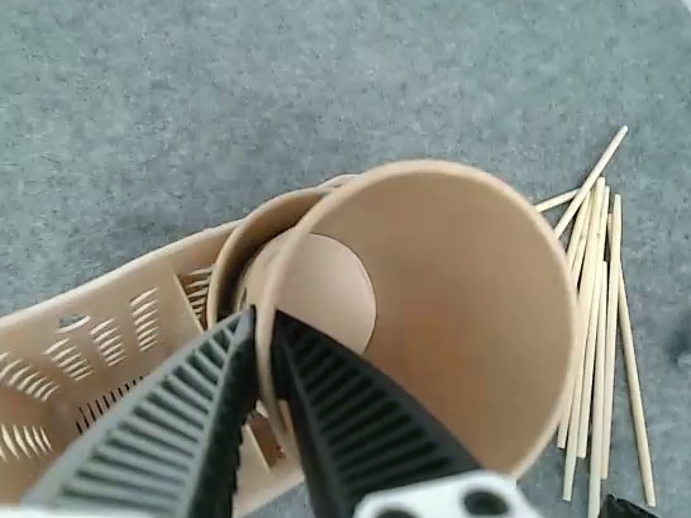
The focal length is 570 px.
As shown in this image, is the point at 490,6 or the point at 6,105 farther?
the point at 490,6

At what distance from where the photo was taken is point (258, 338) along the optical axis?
12.2 cm

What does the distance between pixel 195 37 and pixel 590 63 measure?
0.983 feet

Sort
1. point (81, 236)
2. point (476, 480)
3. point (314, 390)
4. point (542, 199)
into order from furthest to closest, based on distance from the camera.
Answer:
point (542, 199) > point (81, 236) > point (314, 390) > point (476, 480)

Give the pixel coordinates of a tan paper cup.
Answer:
(425, 318)

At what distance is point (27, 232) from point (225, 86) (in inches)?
5.76

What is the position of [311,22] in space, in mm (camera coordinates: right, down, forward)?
(-23, -163, 394)

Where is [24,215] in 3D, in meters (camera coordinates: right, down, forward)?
(-0.173, -0.023, 0.302)

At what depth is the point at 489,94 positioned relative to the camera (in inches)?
16.31

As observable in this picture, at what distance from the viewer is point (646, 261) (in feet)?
1.312

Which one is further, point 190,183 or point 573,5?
point 573,5

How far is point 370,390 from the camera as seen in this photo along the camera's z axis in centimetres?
10.4

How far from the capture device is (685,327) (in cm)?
39.1

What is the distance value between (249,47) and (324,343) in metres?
0.305

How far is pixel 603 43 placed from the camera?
46.4cm

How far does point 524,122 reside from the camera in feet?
1.359

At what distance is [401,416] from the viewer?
0.319ft

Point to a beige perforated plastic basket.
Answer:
[58,367]
